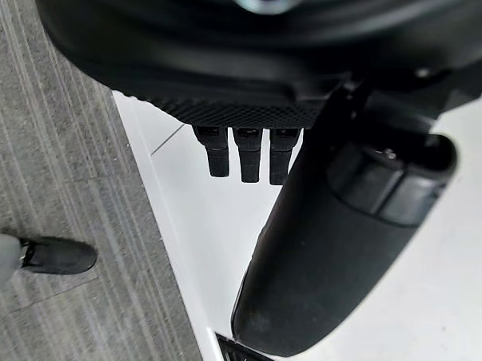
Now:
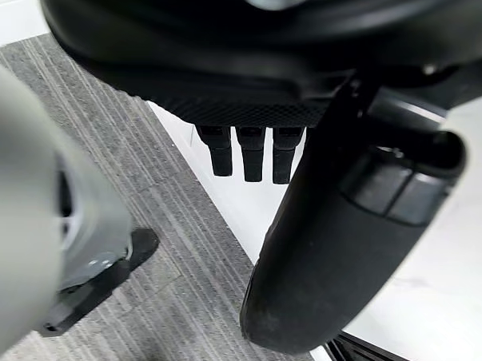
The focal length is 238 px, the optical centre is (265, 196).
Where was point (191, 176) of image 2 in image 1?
[137, 180]
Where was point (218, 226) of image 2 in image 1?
[152, 236]
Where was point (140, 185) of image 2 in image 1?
[79, 174]
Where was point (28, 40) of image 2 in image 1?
out of view
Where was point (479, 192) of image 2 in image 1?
hidden
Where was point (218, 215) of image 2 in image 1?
[155, 225]
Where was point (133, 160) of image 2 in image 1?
[80, 147]
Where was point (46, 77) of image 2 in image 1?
[10, 35]
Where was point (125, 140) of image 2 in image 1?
[77, 125]
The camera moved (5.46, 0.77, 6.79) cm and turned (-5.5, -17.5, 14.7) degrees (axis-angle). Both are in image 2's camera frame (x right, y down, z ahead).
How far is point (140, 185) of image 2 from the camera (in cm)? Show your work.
Same point in image 1: (79, 174)
Lens distortion: small
Without the rotation = (79, 174) rotated by (5.5, 17.5, -14.7) degrees = (173, 189)
Parallax in x = 173 − 140 = 33 px
Pixels from centre = 173 − 265 = -92 px
Depth = (focal length × move right − pixels from centre × move ahead) ÷ parallax = (238 × 5.46 − (-92) × 6.79) ÷ 33 = (1299.48 − (-624.68)) ÷ 33 = 1924.16 ÷ 33 = 58.3 cm
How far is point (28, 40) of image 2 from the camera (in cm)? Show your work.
Same point in image 1: out of view, so can't triangulate
Estimated depth ≈ 56.1 cm
